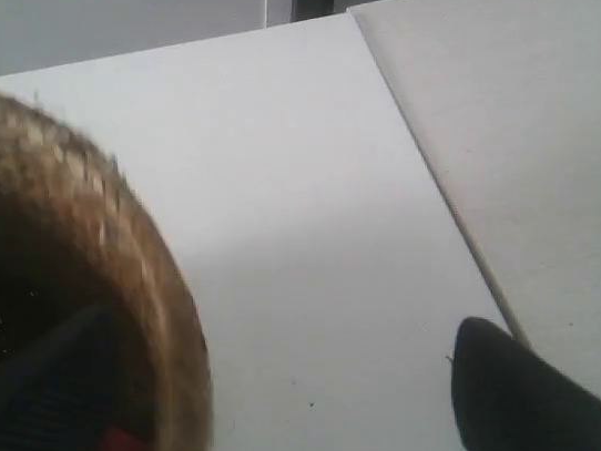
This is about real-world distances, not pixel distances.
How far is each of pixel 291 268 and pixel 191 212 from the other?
9.7 cm

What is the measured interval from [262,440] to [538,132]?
354 millimetres

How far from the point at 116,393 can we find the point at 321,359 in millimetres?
320

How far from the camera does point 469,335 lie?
104mm

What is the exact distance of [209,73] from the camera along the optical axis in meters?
0.52

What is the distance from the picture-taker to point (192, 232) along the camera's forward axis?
1.459 ft

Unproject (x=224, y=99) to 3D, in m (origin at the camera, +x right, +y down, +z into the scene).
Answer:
(-0.071, -0.119, 0.509)

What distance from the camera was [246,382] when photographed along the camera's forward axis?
1.280ft

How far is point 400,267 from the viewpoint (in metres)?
0.43

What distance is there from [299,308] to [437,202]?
14.9 cm

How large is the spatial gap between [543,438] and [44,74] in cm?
55.4

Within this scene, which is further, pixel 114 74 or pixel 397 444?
pixel 114 74

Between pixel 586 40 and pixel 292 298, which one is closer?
pixel 292 298

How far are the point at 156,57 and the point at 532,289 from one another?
0.40 metres

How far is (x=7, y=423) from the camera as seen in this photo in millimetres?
73

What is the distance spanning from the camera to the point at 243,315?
413 millimetres

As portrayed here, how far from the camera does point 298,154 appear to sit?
482 millimetres

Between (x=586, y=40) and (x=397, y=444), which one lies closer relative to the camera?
(x=397, y=444)

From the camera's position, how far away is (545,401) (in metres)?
0.08

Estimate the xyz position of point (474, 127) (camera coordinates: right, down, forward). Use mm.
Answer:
(157, -89, 500)

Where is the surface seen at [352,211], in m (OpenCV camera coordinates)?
(0.043, -0.012, 0.457)
